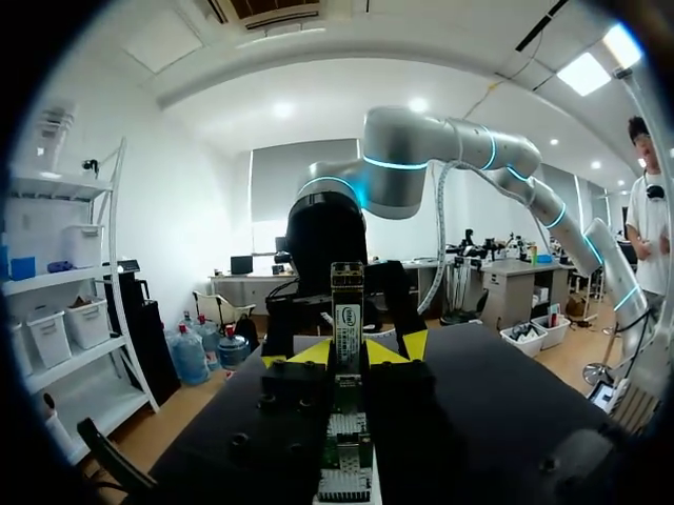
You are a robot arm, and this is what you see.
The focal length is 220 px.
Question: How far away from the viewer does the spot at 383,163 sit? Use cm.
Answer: About 28.2 cm from the camera.

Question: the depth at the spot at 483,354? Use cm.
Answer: 42.6 cm or so.

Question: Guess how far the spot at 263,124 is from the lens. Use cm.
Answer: It's 225.2 cm away.

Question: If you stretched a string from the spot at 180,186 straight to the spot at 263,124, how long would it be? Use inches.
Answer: Around 49.3 in.

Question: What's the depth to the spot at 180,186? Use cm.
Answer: Maybe 186.7 cm.

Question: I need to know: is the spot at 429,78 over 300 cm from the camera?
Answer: no

